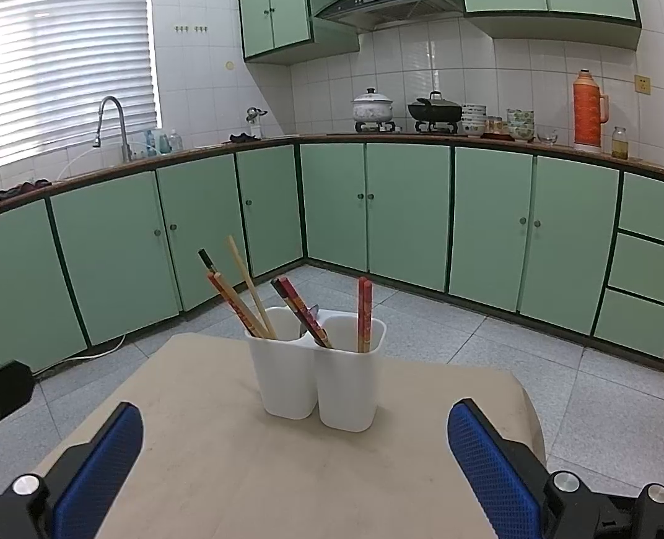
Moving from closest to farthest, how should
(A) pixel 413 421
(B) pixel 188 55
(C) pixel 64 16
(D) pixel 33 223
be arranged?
1. (A) pixel 413 421
2. (D) pixel 33 223
3. (C) pixel 64 16
4. (B) pixel 188 55

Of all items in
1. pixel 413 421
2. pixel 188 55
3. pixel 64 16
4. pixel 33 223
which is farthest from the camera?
pixel 188 55

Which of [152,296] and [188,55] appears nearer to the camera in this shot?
[152,296]

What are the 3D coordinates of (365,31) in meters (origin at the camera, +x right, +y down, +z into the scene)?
(0.245, -1.522, 2.090)

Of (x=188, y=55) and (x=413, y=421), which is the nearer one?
(x=413, y=421)

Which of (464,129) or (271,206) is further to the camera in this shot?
(271,206)

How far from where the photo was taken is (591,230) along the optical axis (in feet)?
3.944

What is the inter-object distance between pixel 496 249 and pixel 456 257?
203mm

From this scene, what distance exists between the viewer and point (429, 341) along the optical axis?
1.480m

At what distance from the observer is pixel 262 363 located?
0.408m

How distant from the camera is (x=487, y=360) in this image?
4.364ft

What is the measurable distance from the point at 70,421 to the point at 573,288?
196.7cm

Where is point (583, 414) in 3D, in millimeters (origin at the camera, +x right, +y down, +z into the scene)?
(852, 460, 998)

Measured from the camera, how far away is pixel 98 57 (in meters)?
1.544

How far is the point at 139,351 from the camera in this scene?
4.786 ft

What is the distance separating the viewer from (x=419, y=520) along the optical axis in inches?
11.62

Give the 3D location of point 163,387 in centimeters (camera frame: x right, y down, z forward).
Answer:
(-24.3, 17.0, 49.5)

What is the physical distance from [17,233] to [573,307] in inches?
86.75

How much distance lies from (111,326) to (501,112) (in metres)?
2.177

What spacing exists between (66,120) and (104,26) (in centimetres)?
60.0

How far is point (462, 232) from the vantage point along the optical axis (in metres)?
1.599

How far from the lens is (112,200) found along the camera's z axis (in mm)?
1337

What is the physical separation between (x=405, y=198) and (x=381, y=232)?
9.31 inches
